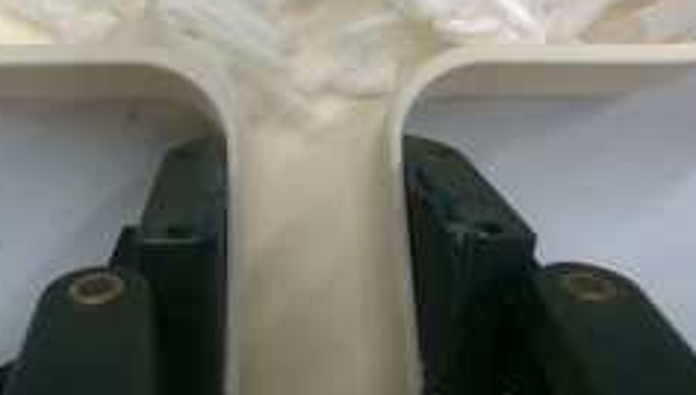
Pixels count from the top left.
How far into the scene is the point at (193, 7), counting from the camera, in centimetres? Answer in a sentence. Relative to the camera, the point at (193, 7) sits at a depth of 9.8 cm.
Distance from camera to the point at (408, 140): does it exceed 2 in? Yep.
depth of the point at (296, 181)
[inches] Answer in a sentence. From the lens, the point at (296, 181) is about 4.0 in away.
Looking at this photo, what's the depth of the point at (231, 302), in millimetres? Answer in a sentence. The distance between the lens and the point at (231, 302) is 86 mm.
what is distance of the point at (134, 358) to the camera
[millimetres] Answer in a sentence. The depth of the point at (134, 358) is 59 mm.
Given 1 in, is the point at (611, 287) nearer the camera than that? Nope.
